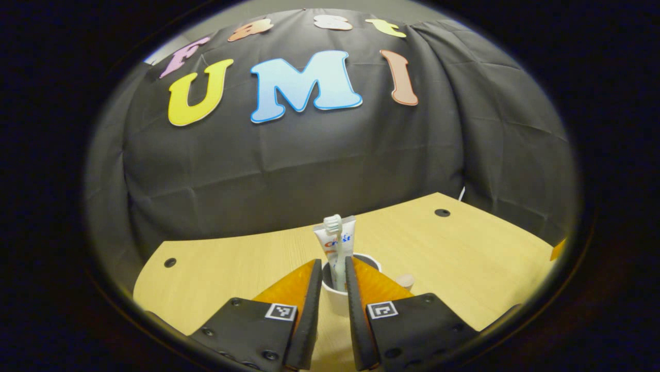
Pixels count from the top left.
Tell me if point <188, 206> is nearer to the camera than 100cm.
Yes

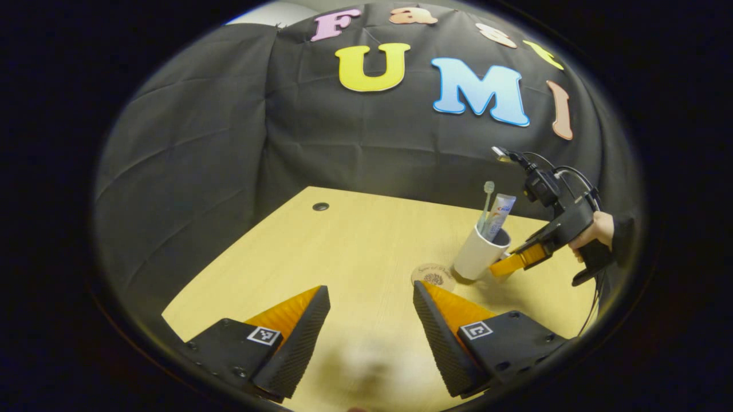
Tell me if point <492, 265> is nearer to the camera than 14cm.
No

